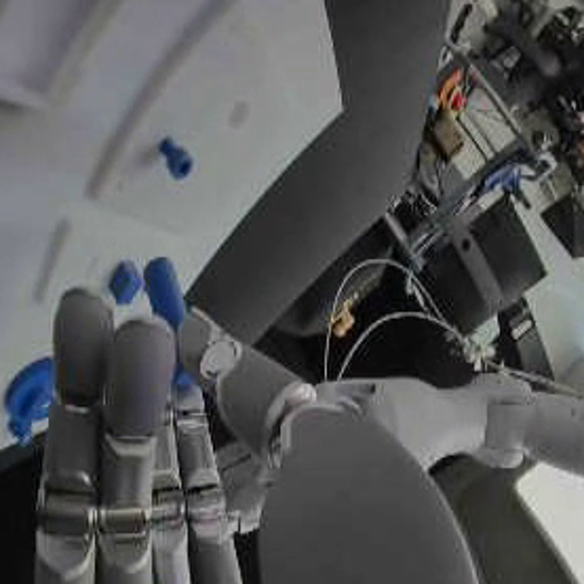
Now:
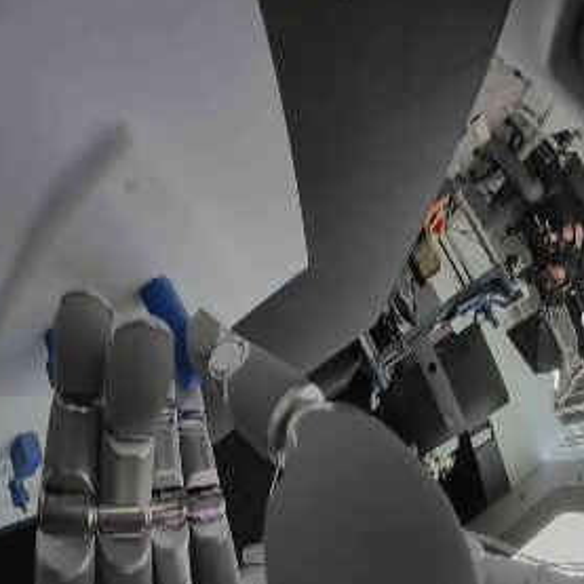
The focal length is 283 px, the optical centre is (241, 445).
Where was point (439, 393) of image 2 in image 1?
[475, 269]
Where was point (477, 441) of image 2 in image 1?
[518, 332]
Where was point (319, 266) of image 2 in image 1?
[353, 110]
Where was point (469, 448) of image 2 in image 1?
[509, 336]
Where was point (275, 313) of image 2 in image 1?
[318, 162]
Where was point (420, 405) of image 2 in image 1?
[457, 284]
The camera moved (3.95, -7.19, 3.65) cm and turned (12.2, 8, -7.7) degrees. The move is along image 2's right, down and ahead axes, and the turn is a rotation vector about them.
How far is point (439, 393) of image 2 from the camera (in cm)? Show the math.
Same point in image 1: (475, 269)
Lens distortion: too large to triangulate
Depth ≈ 98.5 cm
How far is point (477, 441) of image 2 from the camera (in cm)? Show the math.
Same point in image 1: (518, 332)
Lens distortion: too large to triangulate
Depth ≈ 275.0 cm
